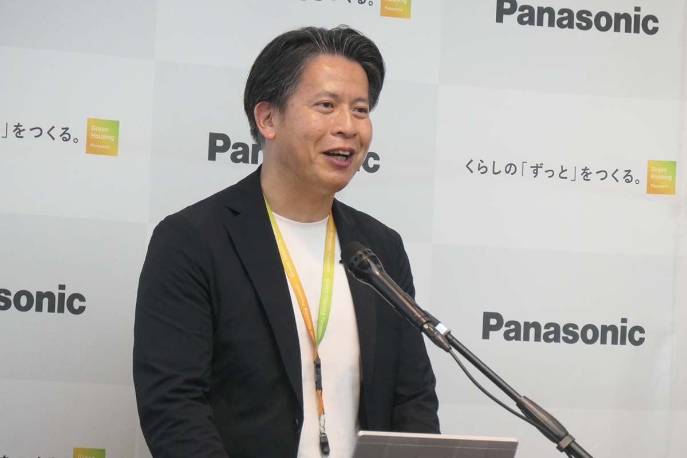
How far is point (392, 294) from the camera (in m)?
8.26
